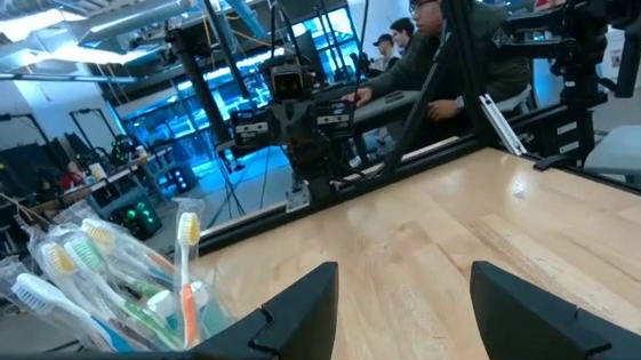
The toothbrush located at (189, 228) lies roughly 10.5 in from the fingertips.
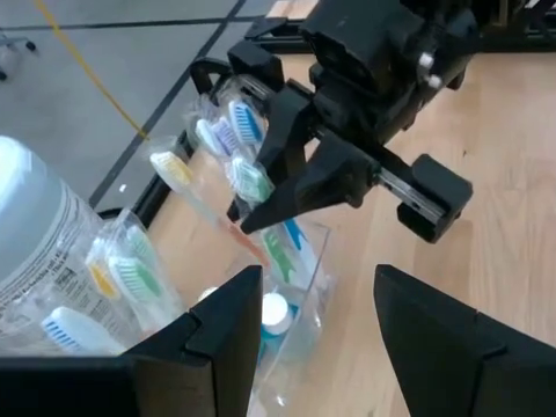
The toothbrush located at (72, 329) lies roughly 5.3 in from the fingertips.
